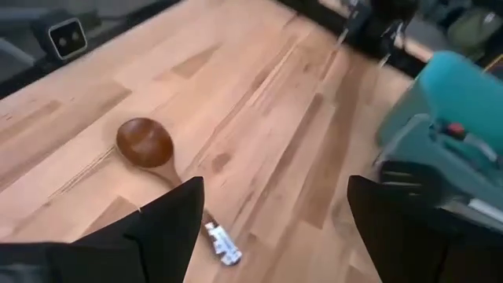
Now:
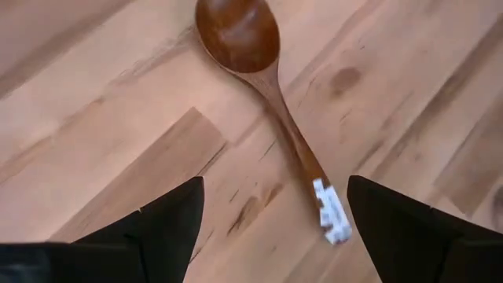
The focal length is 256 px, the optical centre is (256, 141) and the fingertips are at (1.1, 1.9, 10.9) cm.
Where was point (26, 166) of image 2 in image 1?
out of view
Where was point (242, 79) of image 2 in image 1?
[151, 171]
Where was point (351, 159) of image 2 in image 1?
[234, 207]
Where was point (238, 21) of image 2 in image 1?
[143, 138]
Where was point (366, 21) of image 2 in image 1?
[229, 125]
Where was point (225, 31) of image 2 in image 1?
[135, 145]
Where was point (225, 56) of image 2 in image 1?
[138, 160]
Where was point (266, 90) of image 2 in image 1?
[168, 175]
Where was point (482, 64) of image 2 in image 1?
[304, 136]
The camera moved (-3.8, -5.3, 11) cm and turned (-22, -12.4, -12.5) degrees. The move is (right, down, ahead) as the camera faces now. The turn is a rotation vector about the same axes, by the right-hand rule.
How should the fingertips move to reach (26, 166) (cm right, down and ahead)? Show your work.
Match in image 1: out of view, so can't triangulate
Depth by eye ~ 16.2 cm
Right of the camera ~ -14.8 cm
Down from the camera ~ 1.6 cm
Offset = (right, down, depth) - fingertips = (-14.8, 1.6, 16.2) - (1.1, 1.9, 10.9) = (-15.9, -0.3, 5.3) cm
Between the fingers? no
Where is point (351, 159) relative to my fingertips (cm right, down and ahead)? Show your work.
Match in image 1: (234, 207)
Lens distortion: small
With the camera's turn undone = (234, 207) rotated by (22, 12.4, 12.5) degrees = (287, 107)
Parallax in x = 287 - 351 = -64 px
Pixels from centre = 287 - 256 = 31 px
Depth = (focal length * move right - pixels from centre * move ahead) / parallax = (256 * (-3.8) - 31 * 11) / (-64) = (-972.8 - 341) / (-64) = -1313.8 / (-64) = 20.5 cm
Right of the camera = (x - centre x) * depth / focal length = (351 - 256) * 20.5 / 256 = 7.6 cm
Down from the camera = (y - centre y) * depth / focal length = (159 - 141) * 20.5 / 256 = 1.4 cm
Offset = (right, down, depth) - fingertips = (7.6, 1.4, 20.5) - (1.1, 1.9, 10.9) = (6.5, -0.5, 9.6) cm
Between the fingers? no
